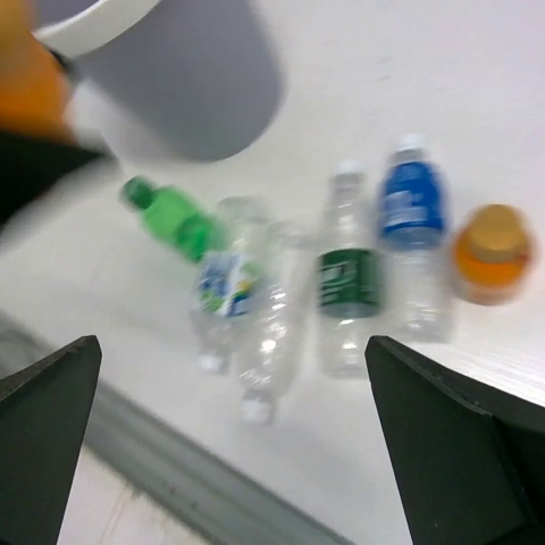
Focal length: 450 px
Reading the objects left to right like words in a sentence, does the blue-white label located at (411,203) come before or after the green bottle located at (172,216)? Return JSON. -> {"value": "after"}
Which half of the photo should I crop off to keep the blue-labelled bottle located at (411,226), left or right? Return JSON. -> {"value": "left"}
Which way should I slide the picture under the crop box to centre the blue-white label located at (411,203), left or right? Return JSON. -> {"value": "left"}
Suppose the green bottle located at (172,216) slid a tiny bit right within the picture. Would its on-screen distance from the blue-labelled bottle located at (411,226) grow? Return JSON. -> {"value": "no"}
